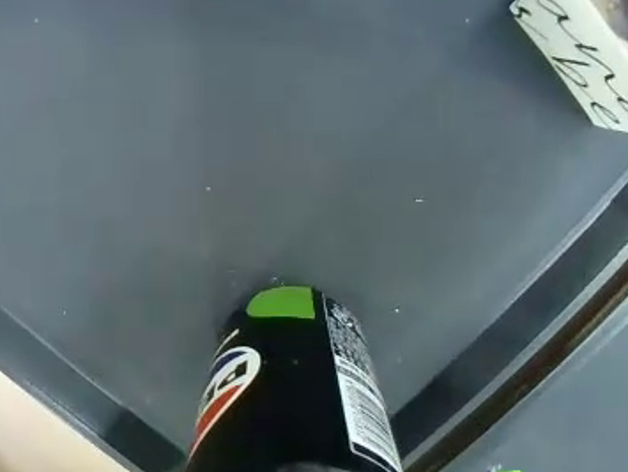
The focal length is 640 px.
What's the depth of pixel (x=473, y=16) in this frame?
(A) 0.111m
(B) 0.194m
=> B
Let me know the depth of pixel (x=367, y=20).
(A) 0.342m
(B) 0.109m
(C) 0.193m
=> C
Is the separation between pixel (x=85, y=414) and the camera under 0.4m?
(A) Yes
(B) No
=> A
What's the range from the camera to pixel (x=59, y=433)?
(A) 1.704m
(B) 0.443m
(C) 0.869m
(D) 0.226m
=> D
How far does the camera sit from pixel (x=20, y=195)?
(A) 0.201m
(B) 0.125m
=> A
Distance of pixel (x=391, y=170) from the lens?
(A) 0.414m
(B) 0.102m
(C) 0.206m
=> C
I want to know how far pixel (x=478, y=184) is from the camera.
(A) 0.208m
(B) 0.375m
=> A
